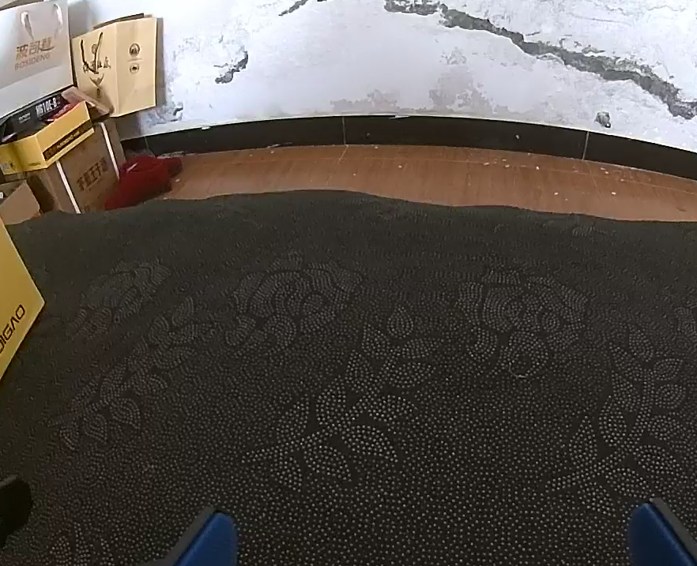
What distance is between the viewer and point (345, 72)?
145.1 centimetres

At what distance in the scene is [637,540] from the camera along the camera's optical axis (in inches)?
3.25

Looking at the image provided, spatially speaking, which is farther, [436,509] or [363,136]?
[363,136]

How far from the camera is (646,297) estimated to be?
312 mm

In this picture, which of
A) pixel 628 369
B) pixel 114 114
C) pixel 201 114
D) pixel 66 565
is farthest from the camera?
pixel 201 114

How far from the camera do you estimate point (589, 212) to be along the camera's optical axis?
1194mm

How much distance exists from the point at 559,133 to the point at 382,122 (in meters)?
0.566

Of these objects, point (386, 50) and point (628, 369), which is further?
point (386, 50)

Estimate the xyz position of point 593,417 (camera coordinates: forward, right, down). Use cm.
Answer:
(24.1, 13.8, 7.3)

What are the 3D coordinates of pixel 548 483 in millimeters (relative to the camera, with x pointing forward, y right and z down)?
(215, 100, 100)

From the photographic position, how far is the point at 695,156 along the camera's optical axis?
1.280m

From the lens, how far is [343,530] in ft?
0.692

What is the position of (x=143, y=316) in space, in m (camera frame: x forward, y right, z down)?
(0.354, -0.161, 0.020)

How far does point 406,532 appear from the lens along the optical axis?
206 millimetres

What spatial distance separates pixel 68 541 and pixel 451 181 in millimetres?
1300

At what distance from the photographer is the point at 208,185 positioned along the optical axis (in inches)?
59.54

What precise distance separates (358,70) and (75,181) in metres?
0.944

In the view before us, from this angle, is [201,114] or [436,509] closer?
[436,509]

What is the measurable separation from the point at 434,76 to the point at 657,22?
717mm

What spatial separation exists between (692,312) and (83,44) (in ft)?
5.985

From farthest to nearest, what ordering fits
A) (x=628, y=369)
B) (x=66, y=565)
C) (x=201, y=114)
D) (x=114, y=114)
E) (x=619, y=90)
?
(x=201, y=114) → (x=114, y=114) → (x=619, y=90) → (x=628, y=369) → (x=66, y=565)

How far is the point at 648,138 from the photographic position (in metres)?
1.314

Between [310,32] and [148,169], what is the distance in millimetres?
665
